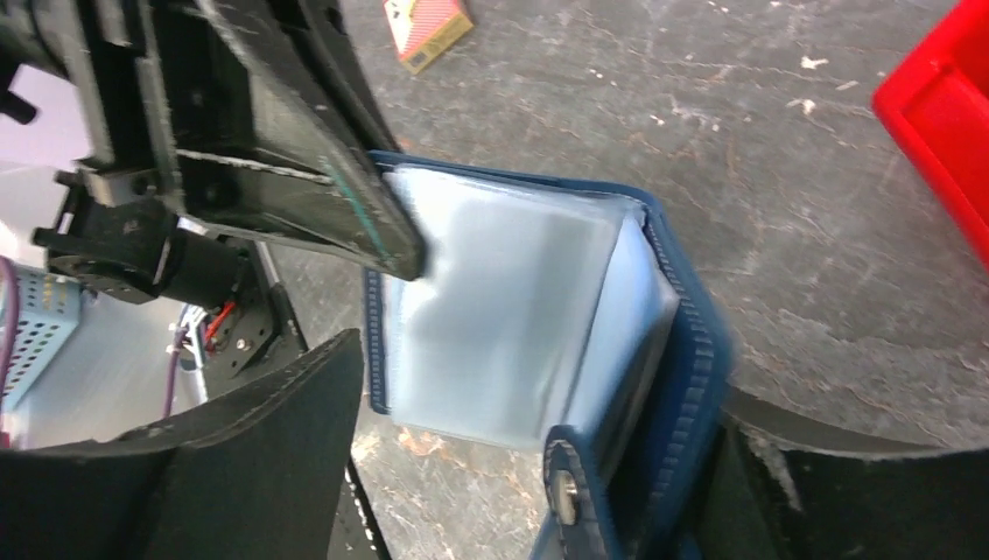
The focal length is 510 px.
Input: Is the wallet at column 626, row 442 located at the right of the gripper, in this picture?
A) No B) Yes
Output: B
